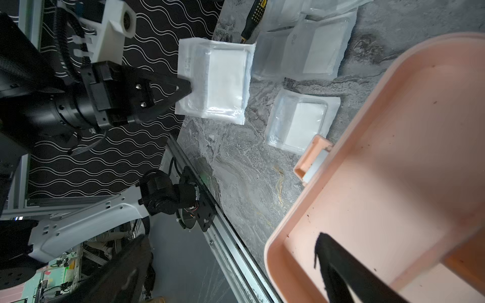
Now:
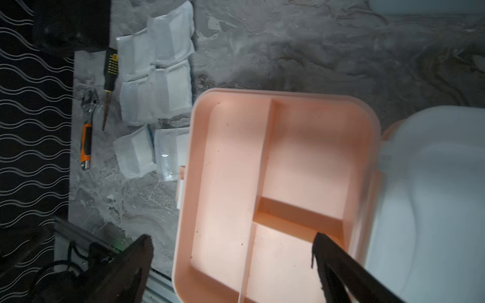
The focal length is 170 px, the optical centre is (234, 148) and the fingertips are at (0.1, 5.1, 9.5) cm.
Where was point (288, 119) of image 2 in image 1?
out of view
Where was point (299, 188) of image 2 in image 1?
out of view
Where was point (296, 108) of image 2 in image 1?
out of view
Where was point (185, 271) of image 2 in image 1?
[278, 248]
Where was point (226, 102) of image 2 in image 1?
[450, 67]
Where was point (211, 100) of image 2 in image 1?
[421, 57]
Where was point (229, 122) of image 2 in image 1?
[441, 100]
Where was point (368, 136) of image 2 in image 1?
out of view
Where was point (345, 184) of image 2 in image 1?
out of view
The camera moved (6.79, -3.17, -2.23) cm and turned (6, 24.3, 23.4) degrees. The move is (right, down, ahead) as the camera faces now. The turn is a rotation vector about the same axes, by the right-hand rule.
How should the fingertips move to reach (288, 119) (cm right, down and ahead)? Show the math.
Same point in image 1: out of view, so can't triangulate
Estimated depth ≈ 16.3 cm
Right of the camera ≈ 5.1 cm
Down from the camera ≈ -2.6 cm
From the fingertips = (right, down, depth) - fingertips = (5.1, -2.6, 16.3) - (0.1, 5.1, 9.5) = (5.0, -7.7, 6.8) cm
Would closing now pinch that exact spot? no
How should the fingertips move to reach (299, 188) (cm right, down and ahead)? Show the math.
Same point in image 1: out of view, so can't triangulate
Estimated depth ≈ 16.0 cm
Right of the camera ≈ 6.1 cm
Down from the camera ≈ 3.6 cm
From the fingertips = (right, down, depth) - fingertips = (6.1, 3.6, 16.0) - (0.1, 5.1, 9.5) = (6.0, -1.5, 6.5) cm
Would closing now pinch that exact spot? no
